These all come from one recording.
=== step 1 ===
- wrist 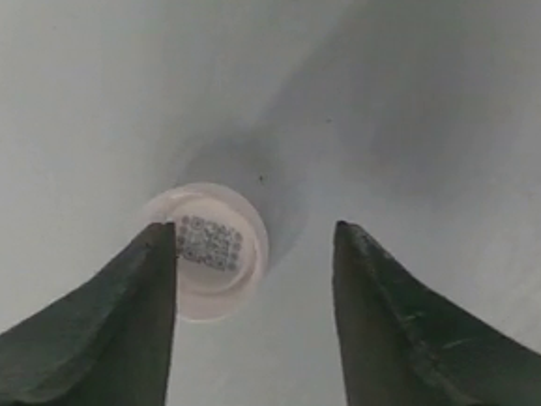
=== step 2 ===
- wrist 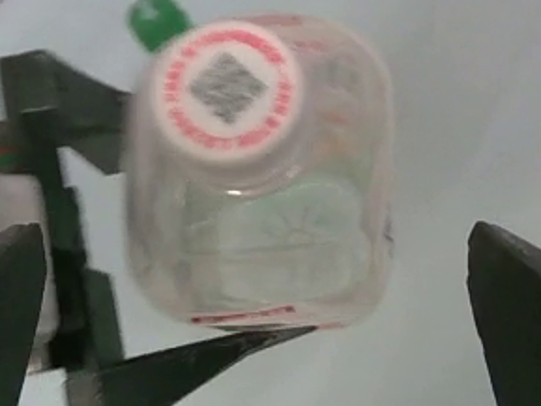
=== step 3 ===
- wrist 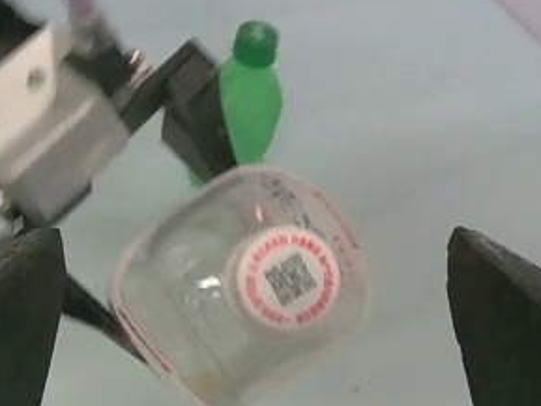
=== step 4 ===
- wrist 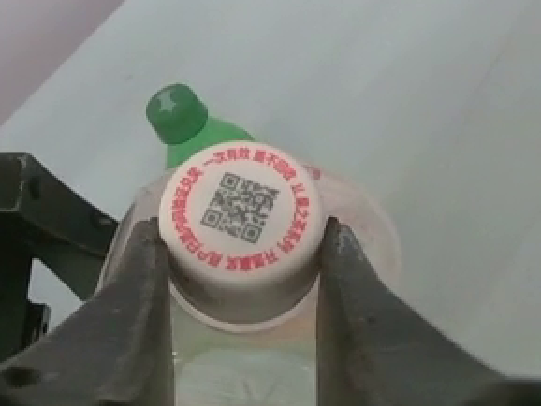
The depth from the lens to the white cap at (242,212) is 13 centimetres.
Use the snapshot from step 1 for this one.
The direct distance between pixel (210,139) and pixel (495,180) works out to 6 centimetres.
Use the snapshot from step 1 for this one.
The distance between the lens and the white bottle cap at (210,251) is 17 centimetres.
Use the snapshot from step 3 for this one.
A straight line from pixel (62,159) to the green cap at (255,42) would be 29 centimetres long.
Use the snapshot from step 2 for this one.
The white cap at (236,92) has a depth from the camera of 14 centimetres.
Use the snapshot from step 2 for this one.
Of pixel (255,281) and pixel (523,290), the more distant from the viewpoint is pixel (255,281).
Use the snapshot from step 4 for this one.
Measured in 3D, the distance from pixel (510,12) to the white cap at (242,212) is 50 centimetres.
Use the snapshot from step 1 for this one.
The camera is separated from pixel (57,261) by 18 centimetres.
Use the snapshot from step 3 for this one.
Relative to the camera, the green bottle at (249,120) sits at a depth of 53 centimetres.
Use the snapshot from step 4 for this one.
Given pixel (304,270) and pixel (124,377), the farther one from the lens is pixel (304,270).
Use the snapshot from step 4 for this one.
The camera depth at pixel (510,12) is 57 centimetres.
